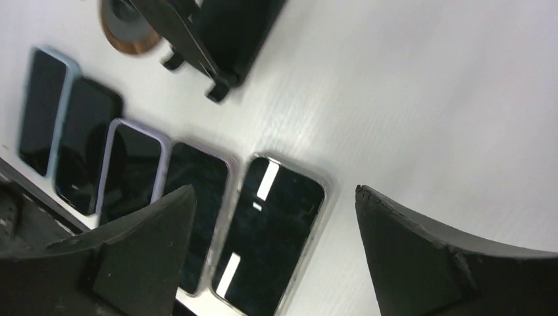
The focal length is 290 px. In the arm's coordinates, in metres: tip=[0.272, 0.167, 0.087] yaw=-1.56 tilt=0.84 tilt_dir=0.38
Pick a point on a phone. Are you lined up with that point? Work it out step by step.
Phone: at (95, 102)
Going straight down, the gripper lands at: (315, 168)
Offset right in the picture ~ -0.239 m
Offset up in the picture ~ 0.058 m
Picture right, in the arm's axes = (cos(yaw), sin(yaw)) = (cos(-1.56), sin(-1.56)) = (0.011, -1.000)
Picture up, in the arm's axes = (-sin(yaw), cos(yaw)) = (1.000, 0.011)
Move = offset right * picture right + offset up * picture up = -0.239 * (0.011, -1.000) + 0.058 * (1.000, 0.011) = (0.055, 0.240) m
New position = tip + move = (0.272, 0.167) + (0.055, 0.240) = (0.327, 0.407) m
Distance to move = sqrt(0.055**2 + 0.240**2) = 0.246 m
Lined up (within 0.02 m)? 0.246 >= 0.02, so no
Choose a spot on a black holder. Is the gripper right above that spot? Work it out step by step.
Black holder: at (216, 32)
Going straight down, the gripper lands at: (315, 168)
Offset right in the picture ~ -0.076 m
Offset up in the picture ~ 0.106 m
Picture right, in the arm's axes = (cos(yaw), sin(yaw)) = (cos(-1.56), sin(-1.56)) = (0.011, -1.000)
Picture up, in the arm's axes = (-sin(yaw), cos(yaw)) = (1.000, 0.011)
Move = offset right * picture right + offset up * picture up = -0.076 * (0.011, -1.000) + 0.106 * (1.000, 0.011) = (0.105, 0.077) m
New position = tip + move = (0.272, 0.167) + (0.105, 0.077) = (0.377, 0.244) m
Distance to move = sqrt(0.105**2 + 0.077**2) = 0.130 m
Lined up (within 0.02 m)? 0.130 >= 0.02, so no
